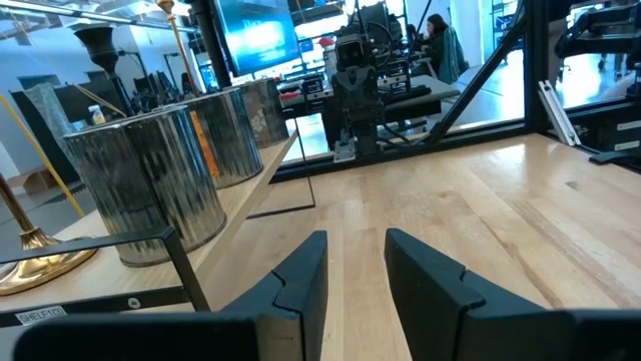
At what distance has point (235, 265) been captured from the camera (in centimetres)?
46.7

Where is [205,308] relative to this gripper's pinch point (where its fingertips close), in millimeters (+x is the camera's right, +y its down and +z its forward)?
(-77, 52, 74)

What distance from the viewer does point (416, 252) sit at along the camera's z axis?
85 millimetres

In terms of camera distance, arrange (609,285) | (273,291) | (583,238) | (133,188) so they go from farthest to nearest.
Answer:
(583,238)
(609,285)
(133,188)
(273,291)

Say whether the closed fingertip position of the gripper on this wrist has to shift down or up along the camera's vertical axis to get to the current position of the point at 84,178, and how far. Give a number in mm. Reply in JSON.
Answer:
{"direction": "up", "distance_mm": 22}

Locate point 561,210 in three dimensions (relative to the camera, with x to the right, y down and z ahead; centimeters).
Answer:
(30.8, 3.4, 41.5)

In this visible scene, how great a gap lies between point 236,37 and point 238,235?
0.722 meters

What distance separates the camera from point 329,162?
75.8 cm

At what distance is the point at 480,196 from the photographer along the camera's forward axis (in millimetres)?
495

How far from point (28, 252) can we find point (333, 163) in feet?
1.969

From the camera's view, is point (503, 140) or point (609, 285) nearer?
point (609, 285)

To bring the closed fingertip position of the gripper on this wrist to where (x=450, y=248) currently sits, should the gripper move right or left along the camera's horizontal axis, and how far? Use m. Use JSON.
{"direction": "right", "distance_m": 0.144}

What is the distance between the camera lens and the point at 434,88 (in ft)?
3.374

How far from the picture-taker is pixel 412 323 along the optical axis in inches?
3.22

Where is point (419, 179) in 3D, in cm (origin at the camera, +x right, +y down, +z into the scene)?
(17.8, -0.7, 60.1)

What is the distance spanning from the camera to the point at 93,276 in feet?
0.695

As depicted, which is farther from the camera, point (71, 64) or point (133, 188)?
point (71, 64)

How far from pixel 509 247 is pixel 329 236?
23.6 cm

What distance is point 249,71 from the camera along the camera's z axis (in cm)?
105.9

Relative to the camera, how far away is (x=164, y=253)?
0.669 ft

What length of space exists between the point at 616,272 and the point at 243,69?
1.008 meters

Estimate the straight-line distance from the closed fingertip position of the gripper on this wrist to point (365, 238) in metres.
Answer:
0.357

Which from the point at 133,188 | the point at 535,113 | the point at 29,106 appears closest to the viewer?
the point at 133,188

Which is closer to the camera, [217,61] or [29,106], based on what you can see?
[217,61]

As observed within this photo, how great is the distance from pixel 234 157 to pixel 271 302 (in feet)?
0.900

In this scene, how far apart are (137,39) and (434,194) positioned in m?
5.405

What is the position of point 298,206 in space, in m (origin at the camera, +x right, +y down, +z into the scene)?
(-0.046, 0.042, 0.609)
